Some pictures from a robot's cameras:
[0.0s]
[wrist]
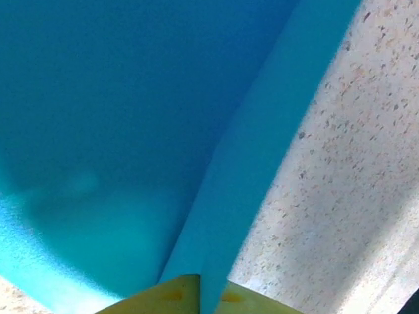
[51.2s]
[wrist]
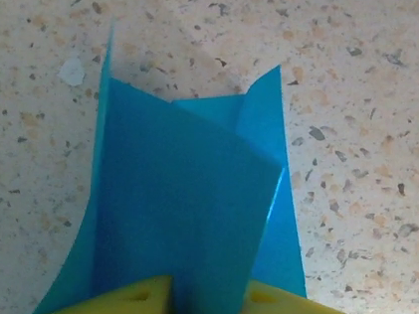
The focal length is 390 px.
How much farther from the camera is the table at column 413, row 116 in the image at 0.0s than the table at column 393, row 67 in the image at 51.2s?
10.1 centimetres.
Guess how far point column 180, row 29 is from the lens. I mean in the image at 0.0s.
9.3 centimetres.
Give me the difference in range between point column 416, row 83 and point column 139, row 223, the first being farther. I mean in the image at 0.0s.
7.6 centimetres.
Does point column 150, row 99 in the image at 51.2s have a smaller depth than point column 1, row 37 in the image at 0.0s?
Nope.
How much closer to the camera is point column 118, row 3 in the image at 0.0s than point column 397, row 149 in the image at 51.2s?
3.3 centimetres.
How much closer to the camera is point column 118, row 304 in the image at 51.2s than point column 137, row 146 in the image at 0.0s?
2.8 centimetres.
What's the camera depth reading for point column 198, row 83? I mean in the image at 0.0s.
10.4 centimetres.
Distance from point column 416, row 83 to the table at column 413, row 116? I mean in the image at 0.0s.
2.7 centimetres.
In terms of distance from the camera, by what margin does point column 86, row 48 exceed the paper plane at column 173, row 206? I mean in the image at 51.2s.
2.1 centimetres.
